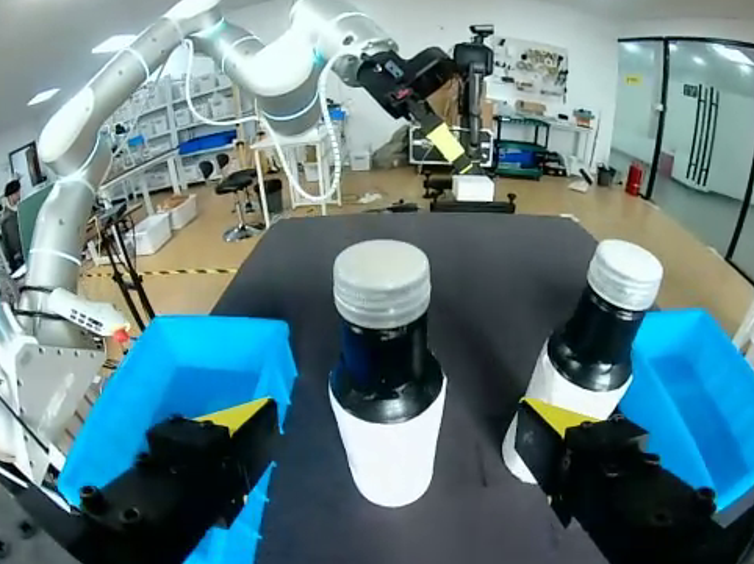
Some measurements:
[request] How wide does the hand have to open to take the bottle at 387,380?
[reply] Around 5.7 centimeters.
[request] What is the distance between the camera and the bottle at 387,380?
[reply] Around 14.1 centimeters.
